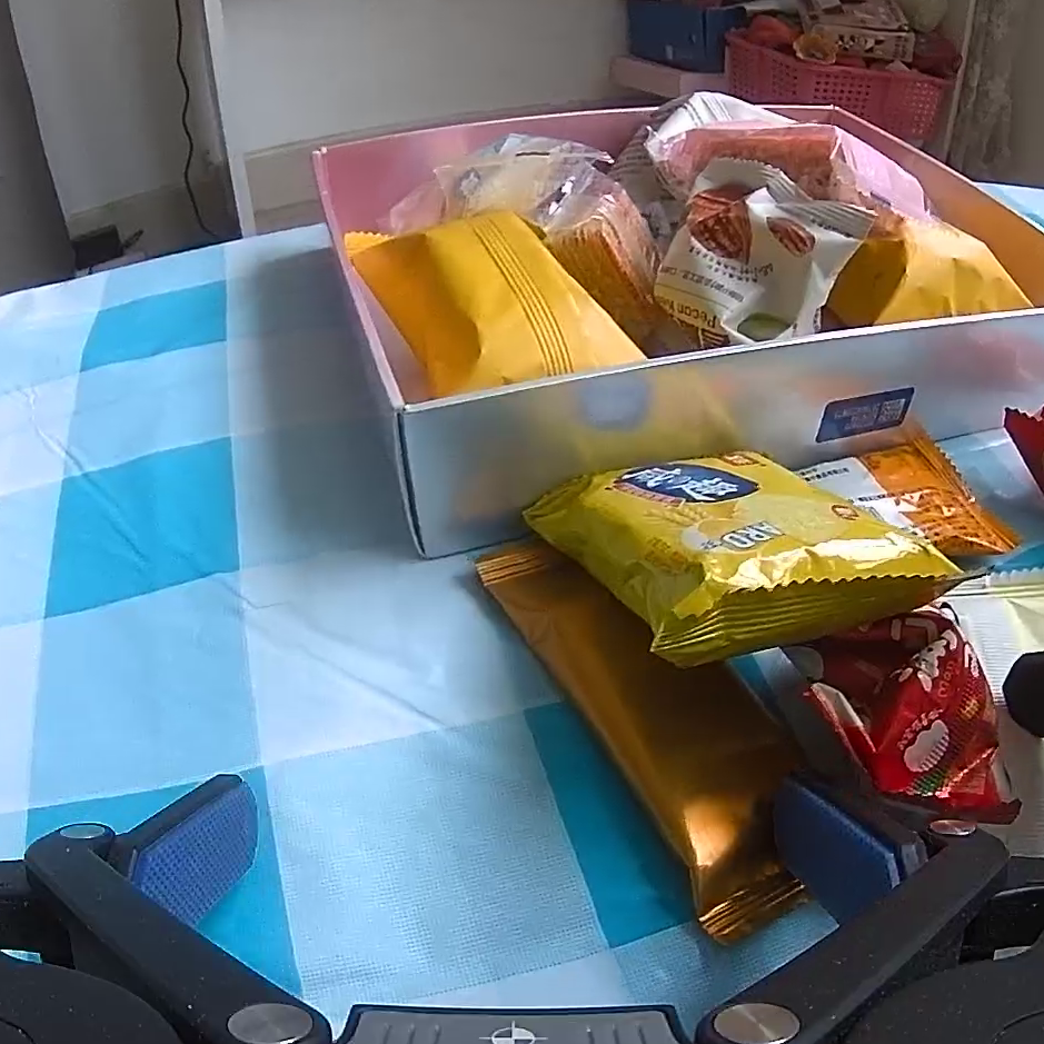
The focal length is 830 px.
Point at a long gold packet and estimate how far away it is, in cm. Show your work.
Location: (660, 748)
Edge pixels: (606, 752), (731, 672)
Apparent span = √((731 − 606)² + (752 − 672)²) = 148 px
True span ≈ 3.0 cm
Distance from the camera = focal length × true span / apparent span = 830 × 3.0 / 148 = 16.8 cm
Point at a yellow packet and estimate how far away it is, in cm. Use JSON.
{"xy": [738, 548], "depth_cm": 13.6}
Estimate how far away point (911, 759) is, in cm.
13.4
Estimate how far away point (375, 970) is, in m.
0.135
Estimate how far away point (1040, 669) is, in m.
0.142
